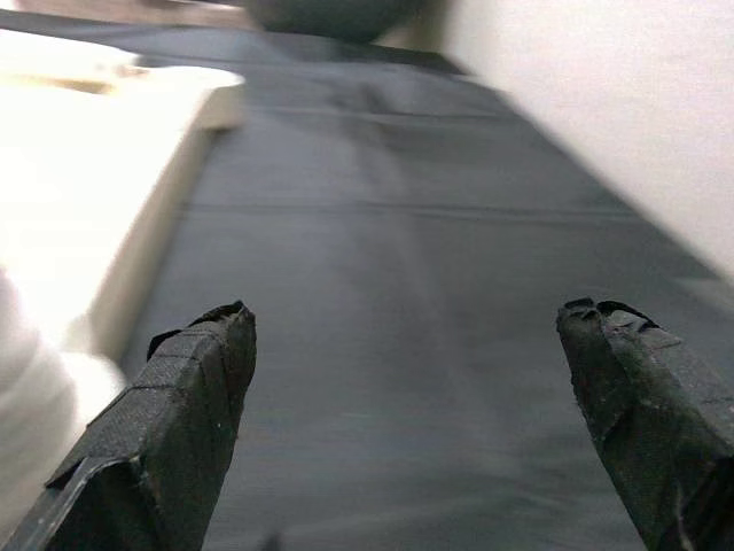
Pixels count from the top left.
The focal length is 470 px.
[request] Please tell me the depth of the spot at pixel (x=169, y=272) as seen from the camera. In millimetres, please. Use a full sentence.
[reply] The spot at pixel (x=169, y=272) appears at a camera distance of 323 millimeters.
[request] Please tell me the depth of the spot at pixel (x=604, y=413) as seen from the camera. In millimetres, please. Use a full sentence.
[reply] The spot at pixel (x=604, y=413) appears at a camera distance of 83 millimeters.
[request] Please tell me the depth of the spot at pixel (x=599, y=364) as seen from the camera. In millimetres, please. Use a full sentence.
[reply] The spot at pixel (x=599, y=364) appears at a camera distance of 86 millimeters.
[request] Please tell me the depth of the spot at pixel (x=137, y=440) as seen from the camera. In millimetres, please. Use a full sentence.
[reply] The spot at pixel (x=137, y=440) appears at a camera distance of 62 millimeters.
[request] Please tell me the depth of the spot at pixel (x=415, y=344) as seen from the camera. In millimetres, please. Use a full sentence.
[reply] The spot at pixel (x=415, y=344) appears at a camera distance of 306 millimeters.
[request] Please tell me the depth of the spot at pixel (x=647, y=439) as seen from the camera. In millimetres, please. Use a full sentence.
[reply] The spot at pixel (x=647, y=439) appears at a camera distance of 72 millimeters.
[request] What distance separates the spot at pixel (x=184, y=334) from the camera? In millimetres, please. Use a full sentence.
[reply] The distance from the camera to the spot at pixel (x=184, y=334) is 87 millimeters.
[request] How far is the spot at pixel (x=169, y=272) away from the spot at pixel (x=137, y=440)? In millimetres, please. Use a full sentence.
[reply] distance from the spot at pixel (x=169, y=272) to the spot at pixel (x=137, y=440) is roughly 282 millimeters
